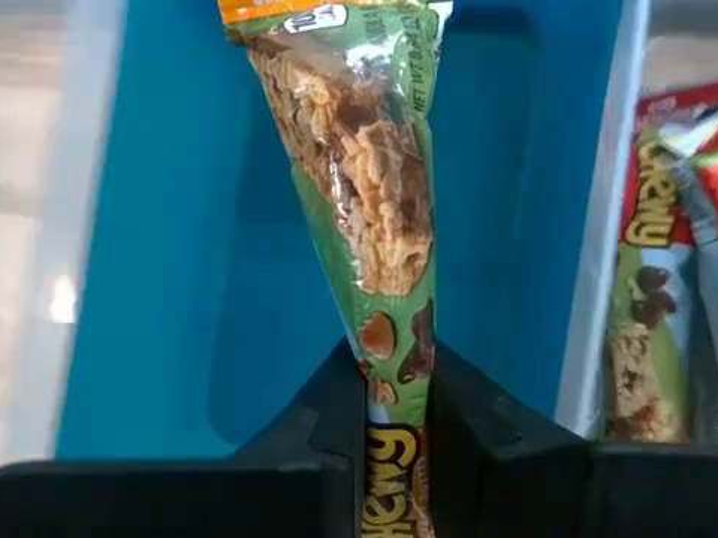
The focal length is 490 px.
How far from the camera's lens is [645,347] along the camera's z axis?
136 mm

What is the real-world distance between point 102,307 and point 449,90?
0.137 metres

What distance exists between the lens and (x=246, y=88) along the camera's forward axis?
18.9cm

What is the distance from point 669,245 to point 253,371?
0.145 meters

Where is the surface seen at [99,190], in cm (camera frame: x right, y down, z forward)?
(-6.9, -2.1, 12.6)

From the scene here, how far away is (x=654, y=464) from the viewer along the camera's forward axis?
36mm

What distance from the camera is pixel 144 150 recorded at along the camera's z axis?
140mm

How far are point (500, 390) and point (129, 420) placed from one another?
124 mm

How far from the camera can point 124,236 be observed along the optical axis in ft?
0.454

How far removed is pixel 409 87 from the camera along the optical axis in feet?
0.260

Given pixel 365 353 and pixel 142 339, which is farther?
pixel 142 339

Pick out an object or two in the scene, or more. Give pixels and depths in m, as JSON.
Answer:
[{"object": "green-wrapped granola bar", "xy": [374, 195], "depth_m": 0.077}]

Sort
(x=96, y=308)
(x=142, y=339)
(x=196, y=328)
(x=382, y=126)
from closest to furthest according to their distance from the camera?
(x=382, y=126) < (x=96, y=308) < (x=142, y=339) < (x=196, y=328)

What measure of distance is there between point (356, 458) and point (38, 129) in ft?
0.741

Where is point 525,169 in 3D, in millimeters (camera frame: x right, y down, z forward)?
(58, -35, 171)

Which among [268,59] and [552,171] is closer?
[268,59]

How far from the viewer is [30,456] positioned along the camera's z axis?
208 millimetres

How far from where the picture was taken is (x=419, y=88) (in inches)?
3.15
